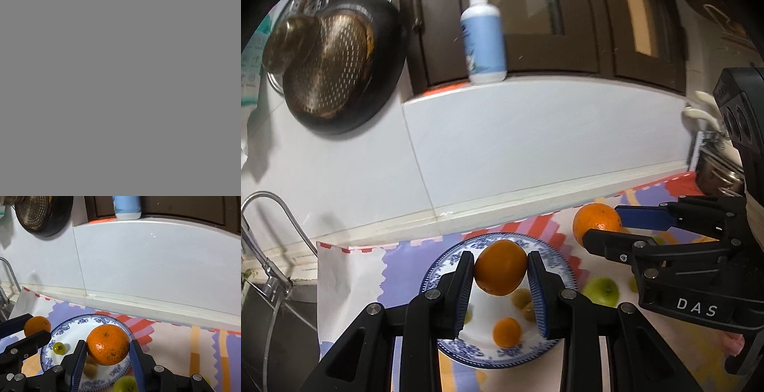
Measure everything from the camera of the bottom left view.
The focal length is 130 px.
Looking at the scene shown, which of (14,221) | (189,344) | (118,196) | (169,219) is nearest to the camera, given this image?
(118,196)

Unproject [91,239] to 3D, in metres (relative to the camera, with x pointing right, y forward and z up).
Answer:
(-0.066, 0.295, 0.132)

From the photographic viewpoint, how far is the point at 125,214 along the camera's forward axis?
25.0 cm

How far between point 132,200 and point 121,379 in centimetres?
33.7

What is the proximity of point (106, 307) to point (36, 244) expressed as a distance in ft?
1.019

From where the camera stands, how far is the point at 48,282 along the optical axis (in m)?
0.434

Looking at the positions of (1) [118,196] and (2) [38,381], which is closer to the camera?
(2) [38,381]

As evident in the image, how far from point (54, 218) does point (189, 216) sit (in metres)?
0.316

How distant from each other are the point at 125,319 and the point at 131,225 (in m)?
0.230

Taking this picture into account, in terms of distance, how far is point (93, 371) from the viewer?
0.215m

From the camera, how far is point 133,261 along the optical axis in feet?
0.964

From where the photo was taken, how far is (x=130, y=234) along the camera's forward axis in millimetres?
263

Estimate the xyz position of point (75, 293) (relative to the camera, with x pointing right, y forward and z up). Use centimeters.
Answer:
(-14.1, 40.8, 0.4)

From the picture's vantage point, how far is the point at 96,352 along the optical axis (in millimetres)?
105

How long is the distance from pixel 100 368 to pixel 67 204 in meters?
0.368

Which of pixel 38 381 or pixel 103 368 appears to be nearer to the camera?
pixel 38 381

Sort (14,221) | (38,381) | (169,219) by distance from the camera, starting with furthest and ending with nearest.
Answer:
(14,221), (169,219), (38,381)

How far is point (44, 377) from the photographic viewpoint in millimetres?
58

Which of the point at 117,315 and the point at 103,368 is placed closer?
the point at 103,368

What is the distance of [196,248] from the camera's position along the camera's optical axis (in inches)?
8.95

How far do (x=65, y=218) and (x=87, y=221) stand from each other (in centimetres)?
8.0

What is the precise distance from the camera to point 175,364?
0.767ft

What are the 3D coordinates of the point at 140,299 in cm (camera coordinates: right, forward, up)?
(5.2, 34.2, -1.5)
